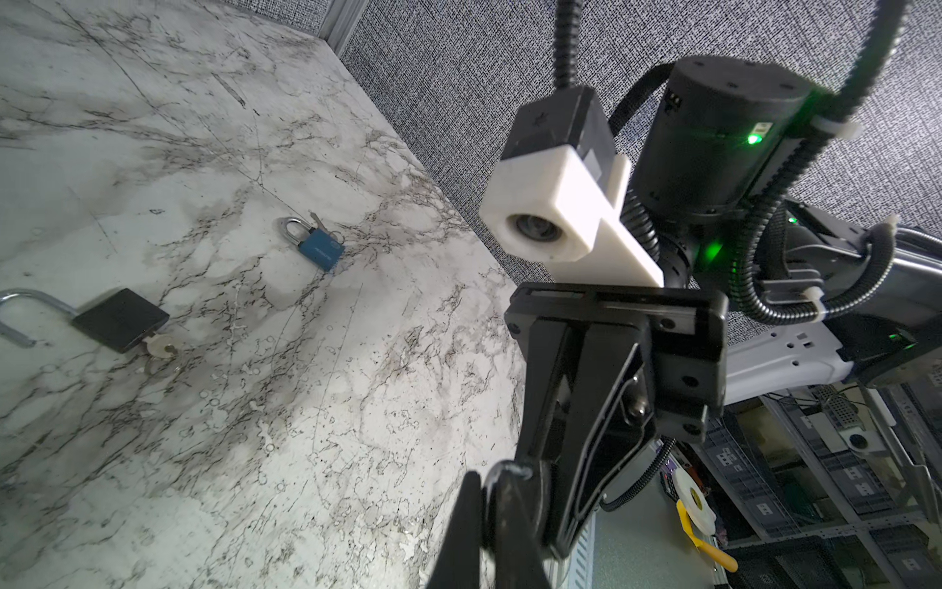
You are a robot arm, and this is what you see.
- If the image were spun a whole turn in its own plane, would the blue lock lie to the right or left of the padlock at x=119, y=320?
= right
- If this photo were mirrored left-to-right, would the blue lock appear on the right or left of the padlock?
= left
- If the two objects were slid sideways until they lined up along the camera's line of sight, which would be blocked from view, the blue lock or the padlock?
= the blue lock
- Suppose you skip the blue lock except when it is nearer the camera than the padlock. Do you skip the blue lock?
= yes
